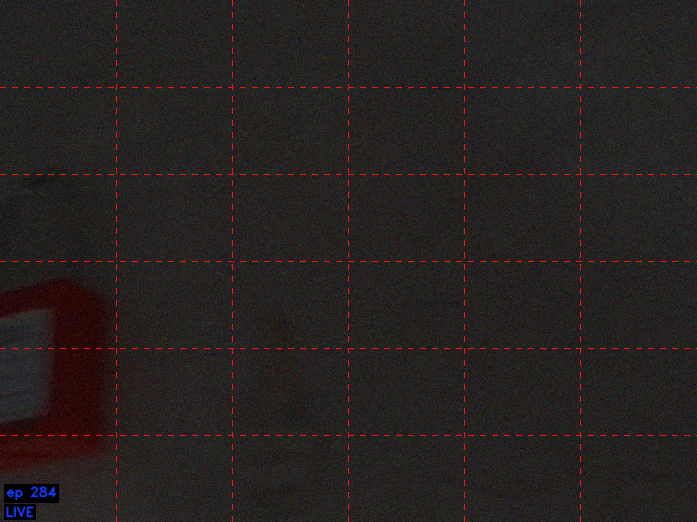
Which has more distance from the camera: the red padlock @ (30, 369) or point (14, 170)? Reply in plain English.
Of the two, point (14, 170) and the red padlock @ (30, 369), the farther is point (14, 170).

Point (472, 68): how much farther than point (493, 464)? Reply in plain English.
The depth gap between point (493, 464) and the farther point (472, 68) is 4 centimeters.

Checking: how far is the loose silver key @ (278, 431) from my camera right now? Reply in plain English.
As far as I can tell, the loose silver key @ (278, 431) is 27 centimeters from the camera.

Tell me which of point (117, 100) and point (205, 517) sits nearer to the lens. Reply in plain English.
For point (117, 100) versus point (205, 517), closer to the camera is point (205, 517).

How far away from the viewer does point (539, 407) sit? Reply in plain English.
The camera is separated from point (539, 407) by 24 centimeters.

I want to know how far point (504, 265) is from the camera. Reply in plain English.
From where the picture was taken, point (504, 265) is about 26 centimeters away.

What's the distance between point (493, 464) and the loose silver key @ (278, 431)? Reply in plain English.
From point (493, 464) to the loose silver key @ (278, 431) it is 6 centimeters.

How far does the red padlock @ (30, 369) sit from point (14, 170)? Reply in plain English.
From point (14, 170) to the red padlock @ (30, 369) it is 9 centimeters.

